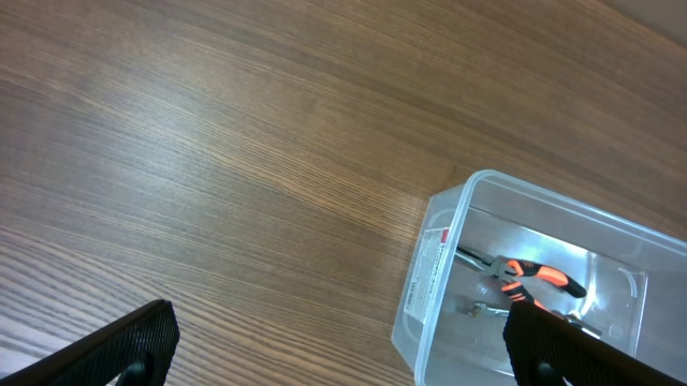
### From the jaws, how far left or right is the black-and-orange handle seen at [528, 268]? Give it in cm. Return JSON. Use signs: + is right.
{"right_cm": 19.9}

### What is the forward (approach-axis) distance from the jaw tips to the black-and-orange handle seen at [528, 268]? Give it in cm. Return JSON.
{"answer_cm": 23.0}

